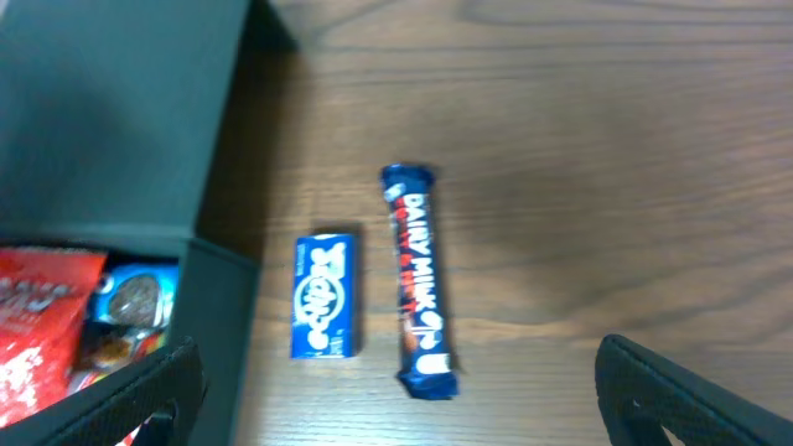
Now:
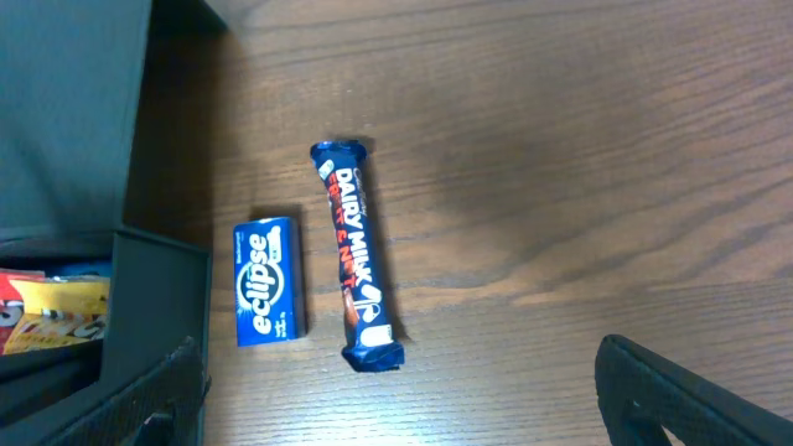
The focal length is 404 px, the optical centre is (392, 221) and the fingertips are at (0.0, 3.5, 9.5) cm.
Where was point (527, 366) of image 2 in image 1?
[580, 411]
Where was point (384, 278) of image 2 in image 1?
[443, 306]
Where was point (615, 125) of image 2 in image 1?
[684, 178]
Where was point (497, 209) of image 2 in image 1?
[558, 250]
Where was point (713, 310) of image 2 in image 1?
[779, 378]
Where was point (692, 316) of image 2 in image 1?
[757, 381]
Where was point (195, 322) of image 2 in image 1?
[240, 330]
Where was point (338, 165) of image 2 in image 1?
[410, 190]
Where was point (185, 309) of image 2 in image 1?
[233, 316]
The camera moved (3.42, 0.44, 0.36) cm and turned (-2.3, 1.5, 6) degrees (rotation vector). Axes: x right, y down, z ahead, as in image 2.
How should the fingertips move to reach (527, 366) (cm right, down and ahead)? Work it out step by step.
Same point in image 1: (580, 411)
Lens distortion: small
Corrected for the turn = (580, 411) rotated by (2.3, -1.5, -6) degrees = (582, 370)
Shift in x = 582 − 527 = 55 px
Pixels from centre = 582 − 392 = 190 px
Depth = (focal length × move right − pixels from centre × move ahead) ÷ shift = (404 × 3.42 − 190 × 0.36) ÷ 55 = (1381.68 − 68.4) ÷ 55 = 1313.28 ÷ 55 = 23.9 cm
Right of the camera = (x − centre x) × depth ÷ focal length = (527 − 392) × 23.9 ÷ 404 = 8.0 cm
Down from the camera = (y − centre y) × depth ÷ focal length = (366 − 221) × 23.9 ÷ 404 = 8.6 cm
From the fingertips = (right, down, depth) − fingertips = (8.0, 8.6, 23.9) − (0.0, 3.5, 9.5) = (8.0, 5.1, 14.4) cm
Between the fingers? no
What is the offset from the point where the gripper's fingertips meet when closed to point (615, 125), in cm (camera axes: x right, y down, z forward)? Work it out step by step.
Same point in image 1: (684, 178)
Lens distortion: small
Corrected for the turn = (684, 178) rotated by (2.3, -1.5, -6) degrees = (663, 133)
Shift in x = 663 − 615 = 48 px
Pixels from centre = 663 − 392 = 271 px
Depth = (focal length × move right − pixels from centre × move ahead) ÷ shift = (404 × 3.42 − 271 × 0.36) ÷ 48 = (1381.68 − 97.56) ÷ 48 = 1284.12 ÷ 48 = 26.8 cm
Right of the camera ≈ 15.0 cm
Down from the camera ≈ -6.4 cm
From the fingertips = (right, down, depth) − fingertips = (15.0, -6.4, 26.8) − (0.0, 3.5, 9.5) = (15.0, -9.9, 17.3) cm
Between the fingers? no
